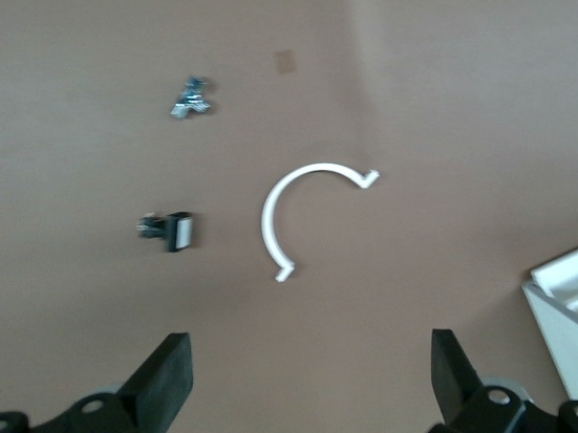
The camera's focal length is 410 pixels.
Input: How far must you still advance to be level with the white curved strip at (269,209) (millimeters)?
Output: 391
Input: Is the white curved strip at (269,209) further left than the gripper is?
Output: Yes.
